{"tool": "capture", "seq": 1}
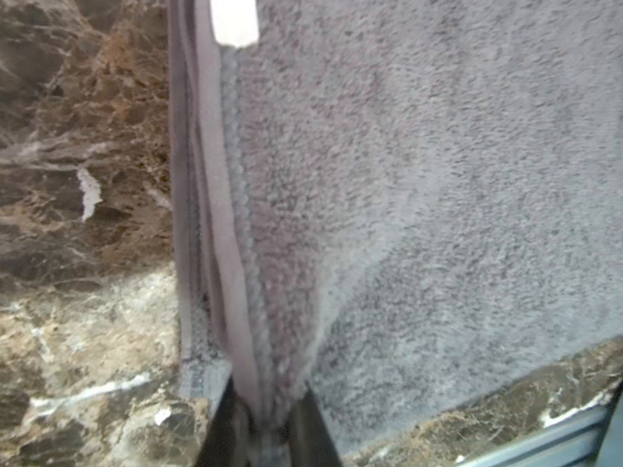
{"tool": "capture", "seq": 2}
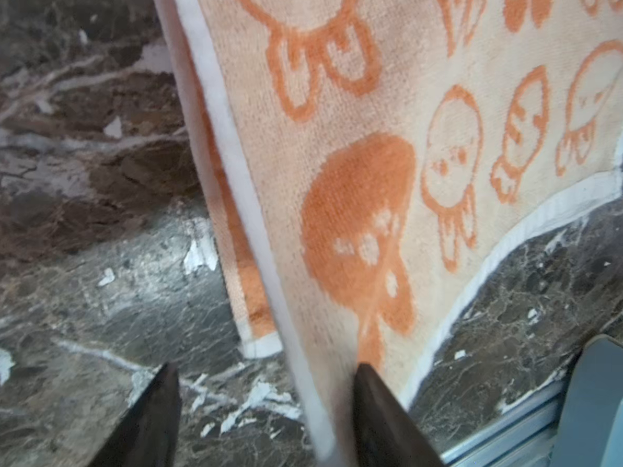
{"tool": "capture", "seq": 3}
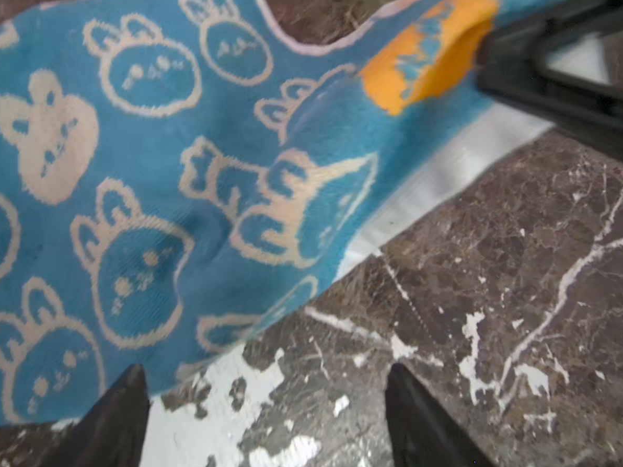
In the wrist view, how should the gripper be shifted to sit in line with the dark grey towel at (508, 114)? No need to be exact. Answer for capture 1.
right by 0.09 m; up by 0.05 m
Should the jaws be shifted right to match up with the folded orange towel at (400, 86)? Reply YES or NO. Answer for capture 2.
YES
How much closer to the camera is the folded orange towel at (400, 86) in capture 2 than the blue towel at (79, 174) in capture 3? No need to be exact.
0.04 m
